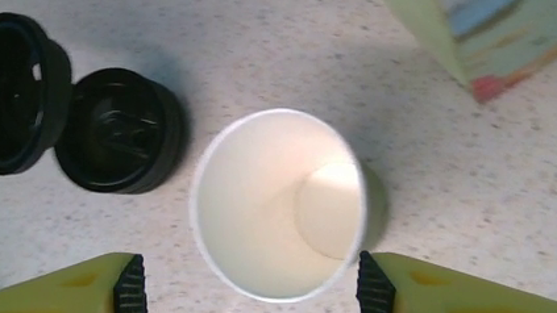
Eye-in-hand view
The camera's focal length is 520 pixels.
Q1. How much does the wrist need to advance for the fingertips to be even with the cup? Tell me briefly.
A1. The axial distance from the jaws to the cup is 200 millimetres.

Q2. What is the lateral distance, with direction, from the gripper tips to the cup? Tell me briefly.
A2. Relative to the jaws, the side-to-side position of the cup is 26 millimetres right.

